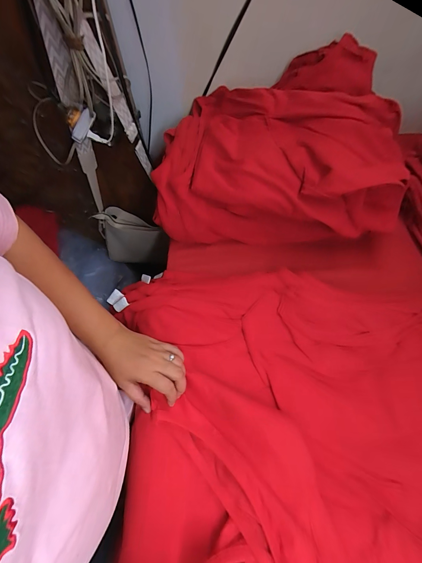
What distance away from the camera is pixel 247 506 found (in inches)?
14.07

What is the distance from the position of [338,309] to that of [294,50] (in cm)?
55.8

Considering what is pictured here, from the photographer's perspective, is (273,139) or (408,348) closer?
(408,348)

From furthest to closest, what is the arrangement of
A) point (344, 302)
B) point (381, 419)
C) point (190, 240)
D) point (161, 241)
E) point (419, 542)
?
point (161, 241) → point (190, 240) → point (344, 302) → point (381, 419) → point (419, 542)

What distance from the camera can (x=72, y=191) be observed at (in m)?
0.798

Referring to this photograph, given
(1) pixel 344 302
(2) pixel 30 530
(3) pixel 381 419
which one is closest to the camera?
(2) pixel 30 530

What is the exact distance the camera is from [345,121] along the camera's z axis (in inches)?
19.04

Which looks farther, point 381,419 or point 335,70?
point 335,70

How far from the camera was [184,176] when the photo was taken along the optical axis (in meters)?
0.524

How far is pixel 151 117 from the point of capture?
2.552 ft

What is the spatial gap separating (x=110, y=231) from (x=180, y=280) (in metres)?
0.406

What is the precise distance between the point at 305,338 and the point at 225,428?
8.22 inches

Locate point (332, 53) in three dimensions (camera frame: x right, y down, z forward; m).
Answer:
(0.247, -0.463, 0.528)

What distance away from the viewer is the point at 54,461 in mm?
221

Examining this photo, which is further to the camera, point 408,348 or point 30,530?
point 408,348

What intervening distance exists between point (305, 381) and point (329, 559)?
0.702 feet

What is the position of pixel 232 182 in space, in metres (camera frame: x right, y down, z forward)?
(0.042, -0.192, 0.503)

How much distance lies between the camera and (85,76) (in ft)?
1.547

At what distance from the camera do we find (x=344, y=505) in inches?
14.15

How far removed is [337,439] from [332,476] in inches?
1.96

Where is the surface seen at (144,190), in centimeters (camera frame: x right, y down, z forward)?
(-21.5, -29.4, 84.0)

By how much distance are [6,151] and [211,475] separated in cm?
86.6

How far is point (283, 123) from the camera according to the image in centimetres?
52.7
